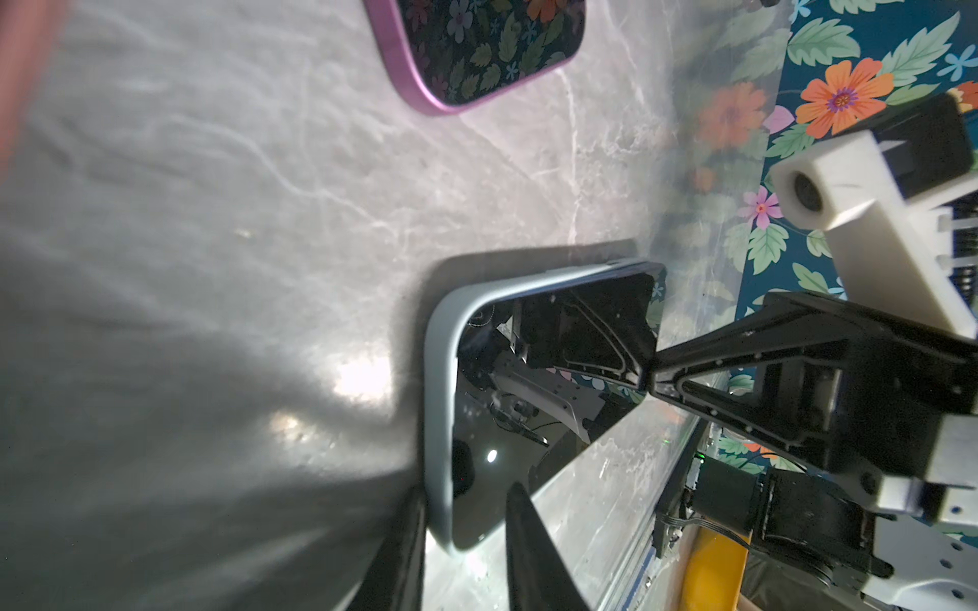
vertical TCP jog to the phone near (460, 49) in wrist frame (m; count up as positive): 0.101
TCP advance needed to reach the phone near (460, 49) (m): 0.026
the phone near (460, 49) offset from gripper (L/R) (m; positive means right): -0.001
